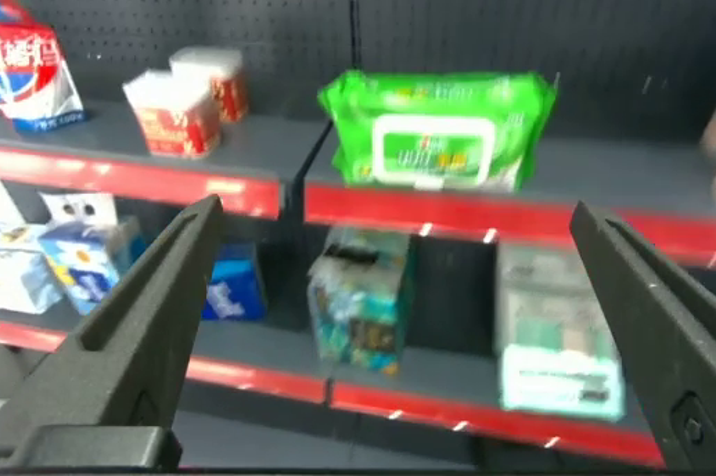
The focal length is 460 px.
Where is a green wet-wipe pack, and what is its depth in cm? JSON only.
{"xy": [439, 130], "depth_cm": 43.2}
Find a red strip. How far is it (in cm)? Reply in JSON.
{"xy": [150, 183], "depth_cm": 52.5}
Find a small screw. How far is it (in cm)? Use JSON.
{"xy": [691, 426], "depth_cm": 8.0}
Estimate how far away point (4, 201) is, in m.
0.998
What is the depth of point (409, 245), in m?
0.732
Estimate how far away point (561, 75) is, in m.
0.656
